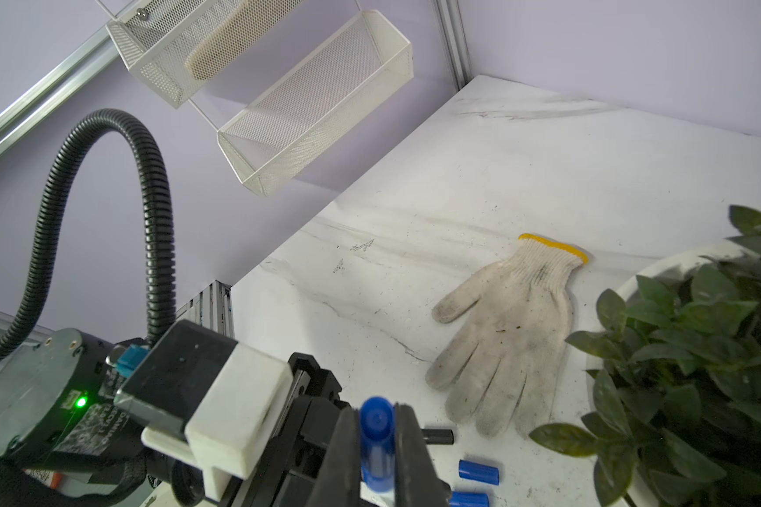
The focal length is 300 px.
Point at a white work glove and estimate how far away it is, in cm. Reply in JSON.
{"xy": [514, 331], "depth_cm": 32.2}
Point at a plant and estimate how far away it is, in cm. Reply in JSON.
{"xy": [695, 420], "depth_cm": 12.3}
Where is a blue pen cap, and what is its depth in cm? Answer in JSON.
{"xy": [377, 409], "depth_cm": 8.6}
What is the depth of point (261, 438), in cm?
10.2
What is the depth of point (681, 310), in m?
0.13
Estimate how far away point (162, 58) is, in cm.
34.0
